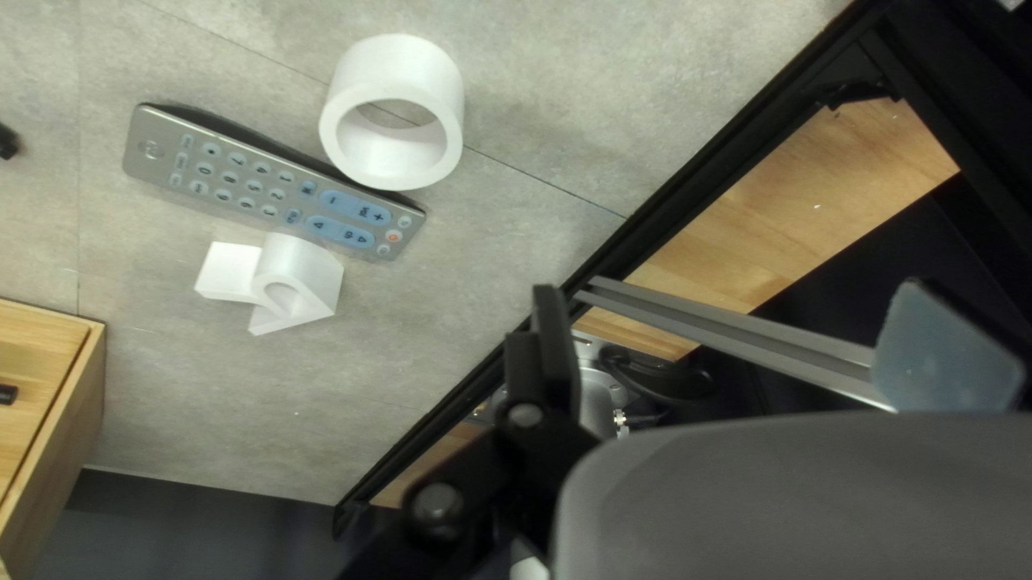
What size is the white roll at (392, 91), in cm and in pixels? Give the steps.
Actual size ≈ 7.2 cm
Endpoints: (389, 189), (394, 34)
Size in the image = √((394 − 389)² + (189 − 34)²) = 155 px
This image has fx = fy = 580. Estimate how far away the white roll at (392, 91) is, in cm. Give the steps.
Depth = focal length × actual size ÷ size in the image = 580 × 7.2 ÷ 155 = 26.9 cm
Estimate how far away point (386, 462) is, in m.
0.65
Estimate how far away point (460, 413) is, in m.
0.54
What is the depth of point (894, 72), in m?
0.24
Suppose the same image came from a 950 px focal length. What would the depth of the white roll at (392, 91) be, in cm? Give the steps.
Depth = focal length × actual size ÷ size in the image = 950 × 7.2 ÷ 155 = 44.1 cm
